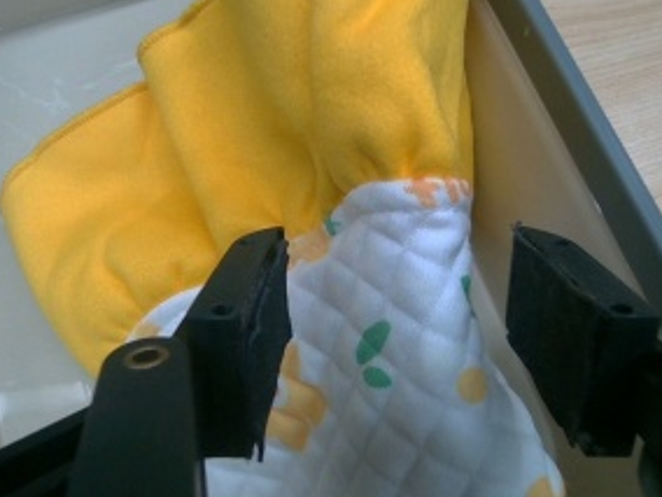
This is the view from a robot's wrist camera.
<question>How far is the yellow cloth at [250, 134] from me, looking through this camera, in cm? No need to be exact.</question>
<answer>Its depth is about 14 cm.</answer>
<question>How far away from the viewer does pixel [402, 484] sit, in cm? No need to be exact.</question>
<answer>Roughly 10 cm.</answer>
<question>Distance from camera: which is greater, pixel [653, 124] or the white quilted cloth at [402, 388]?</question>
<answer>Pixel [653, 124] is more distant.</answer>
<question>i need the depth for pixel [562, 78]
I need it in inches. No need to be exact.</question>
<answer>Somewhere near 4 in.</answer>
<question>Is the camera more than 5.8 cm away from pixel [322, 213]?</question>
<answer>yep</answer>
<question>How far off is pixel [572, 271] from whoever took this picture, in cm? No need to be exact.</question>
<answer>Depth: 8 cm.</answer>
